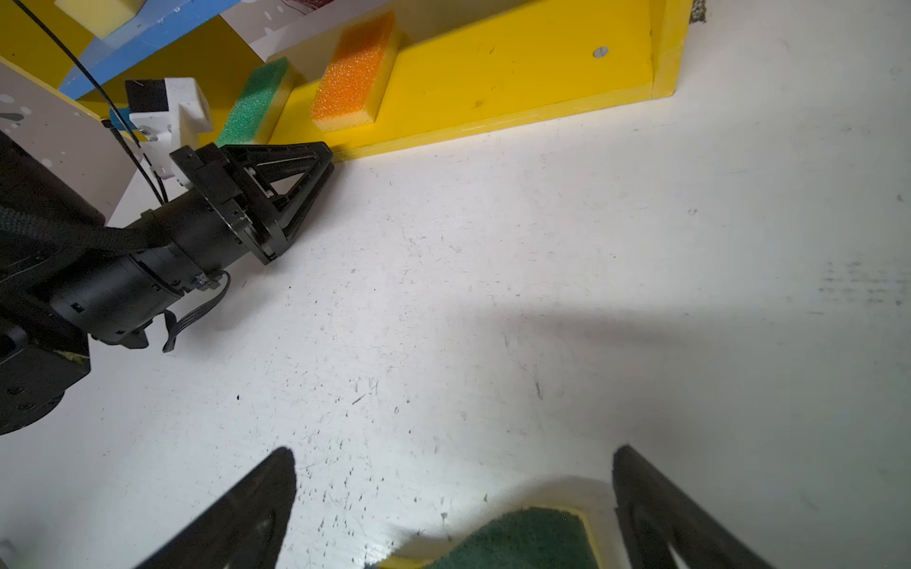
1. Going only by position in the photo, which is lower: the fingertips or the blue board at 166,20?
the fingertips
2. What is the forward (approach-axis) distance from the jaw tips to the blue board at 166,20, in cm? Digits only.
19.3
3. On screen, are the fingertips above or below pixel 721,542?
above
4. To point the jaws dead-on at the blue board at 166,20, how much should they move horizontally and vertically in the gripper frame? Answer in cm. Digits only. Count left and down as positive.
(+18.1, -13.4)
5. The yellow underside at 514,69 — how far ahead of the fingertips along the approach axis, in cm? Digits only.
22.7
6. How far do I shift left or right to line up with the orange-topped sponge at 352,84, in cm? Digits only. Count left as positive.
+9.2
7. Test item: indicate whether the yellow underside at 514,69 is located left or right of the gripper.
right
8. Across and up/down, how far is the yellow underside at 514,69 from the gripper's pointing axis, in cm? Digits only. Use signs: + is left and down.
(-4.9, -11.1)
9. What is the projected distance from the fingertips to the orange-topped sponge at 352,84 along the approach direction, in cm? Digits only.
28.6
